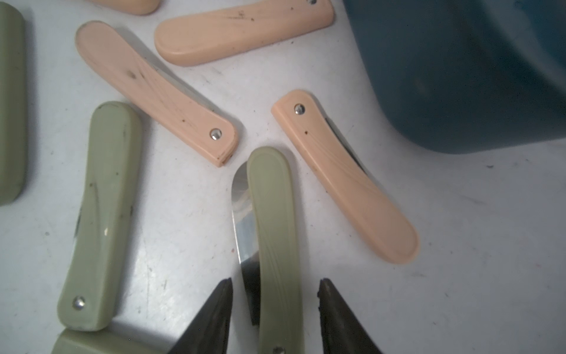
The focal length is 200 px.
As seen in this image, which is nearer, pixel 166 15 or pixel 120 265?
pixel 120 265

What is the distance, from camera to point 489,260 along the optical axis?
0.352 ft

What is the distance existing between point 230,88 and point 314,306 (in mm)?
118

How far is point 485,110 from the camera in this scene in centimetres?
6.4

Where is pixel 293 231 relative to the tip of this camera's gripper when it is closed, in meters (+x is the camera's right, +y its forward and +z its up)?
(0.008, 0.002, 0.026)

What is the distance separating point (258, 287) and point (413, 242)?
77mm

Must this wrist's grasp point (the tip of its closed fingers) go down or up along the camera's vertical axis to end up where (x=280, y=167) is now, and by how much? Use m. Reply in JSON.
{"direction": "up", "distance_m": 0.055}

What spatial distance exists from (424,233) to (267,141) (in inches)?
3.85

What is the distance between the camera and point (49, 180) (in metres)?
0.102

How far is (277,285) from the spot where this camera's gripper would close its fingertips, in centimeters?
0.4

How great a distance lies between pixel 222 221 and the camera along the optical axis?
103 mm

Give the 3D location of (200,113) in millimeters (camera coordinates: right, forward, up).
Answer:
(-38, 101, 30)

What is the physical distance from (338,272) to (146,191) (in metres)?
0.107

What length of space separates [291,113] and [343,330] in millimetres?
88

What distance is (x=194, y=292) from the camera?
9.8 centimetres

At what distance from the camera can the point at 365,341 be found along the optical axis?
6.0cm

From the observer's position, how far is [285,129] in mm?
105

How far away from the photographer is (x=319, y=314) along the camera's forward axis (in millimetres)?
100

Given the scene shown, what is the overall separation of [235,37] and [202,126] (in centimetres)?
4.9

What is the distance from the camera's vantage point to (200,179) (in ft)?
0.346

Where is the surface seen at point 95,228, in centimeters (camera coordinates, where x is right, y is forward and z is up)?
(-8.3, 9.1, -2.2)

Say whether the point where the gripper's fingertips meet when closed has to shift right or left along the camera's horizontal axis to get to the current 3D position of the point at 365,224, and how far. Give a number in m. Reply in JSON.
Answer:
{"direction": "right", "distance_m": 0.044}

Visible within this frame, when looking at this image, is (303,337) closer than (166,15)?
Yes

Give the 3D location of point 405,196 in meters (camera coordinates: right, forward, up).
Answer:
(0.072, 0.109, -0.010)
